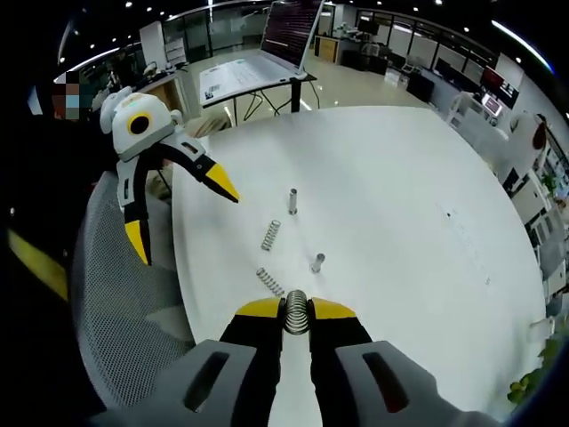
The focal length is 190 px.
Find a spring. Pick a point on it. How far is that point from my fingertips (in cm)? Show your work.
Where the fingertips would meet: at (297, 303), depth ≈ 12.5 cm
Spring: at (276, 224), depth ≈ 32.3 cm
Ahead = object depth - fingertip depth = 32.3 - 12.5 = 19.8 cm
Right of the fingertips ≈ -3.0 cm
Down from the fingertips ≈ -4.9 cm
Straight-line distance = sqrt(ahead^2 + right^2 + down^2) = sqrt(19.8^2 + (-3.0)^2 + (-4.9)^2) = 20.6 cm
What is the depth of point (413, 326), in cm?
22.9
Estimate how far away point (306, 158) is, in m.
0.42
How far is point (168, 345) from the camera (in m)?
0.20
